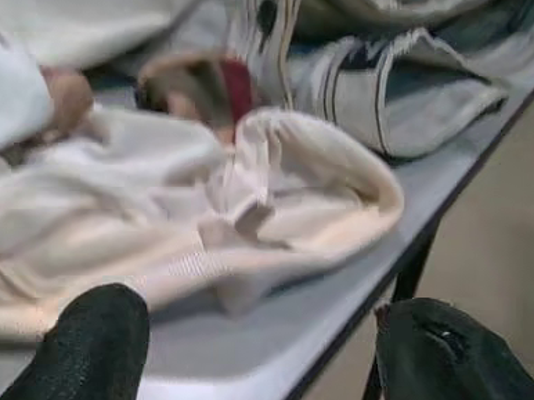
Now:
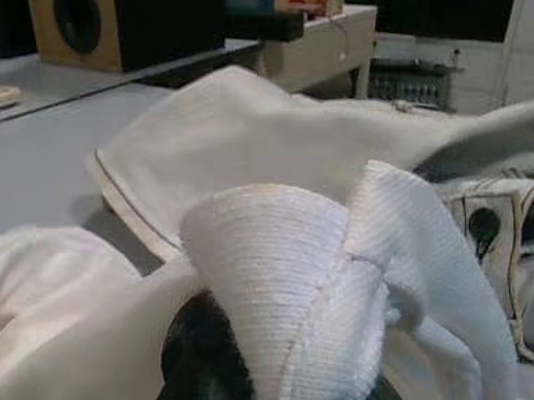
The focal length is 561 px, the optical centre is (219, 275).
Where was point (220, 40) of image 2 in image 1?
out of view
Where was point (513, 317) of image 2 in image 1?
[285, 98]
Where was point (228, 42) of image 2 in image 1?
out of view
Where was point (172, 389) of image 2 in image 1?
on the gripper
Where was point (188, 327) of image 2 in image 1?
on the gripper
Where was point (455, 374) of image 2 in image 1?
on the gripper
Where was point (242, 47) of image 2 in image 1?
out of view
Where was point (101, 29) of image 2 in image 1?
out of view
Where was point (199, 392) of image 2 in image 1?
on the gripper
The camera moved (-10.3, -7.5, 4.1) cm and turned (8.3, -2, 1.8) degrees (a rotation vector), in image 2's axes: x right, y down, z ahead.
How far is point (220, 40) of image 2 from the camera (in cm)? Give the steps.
Same point in image 1: out of view, so can't triangulate
Estimated depth ≈ 103.4 cm
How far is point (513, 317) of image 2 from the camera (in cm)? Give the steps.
Same point in image 1: (285, 98)
Lens distortion: small
Corrected for the turn = (285, 98) rotated by (-8.3, 2, -1.8) degrees = (298, 181)
Shift in x = 298 - 513 = -215 px
Pixels from centre = 298 - 219 = 79 px
Depth = (focal length * move right - pixels from centre * move ahead) / shift = (561 * (-10.3) - 79 * 4.1) / (-215) = (-5778.3 - 323.9) / (-215) = -6102.2 / (-215) = 28.4 cm
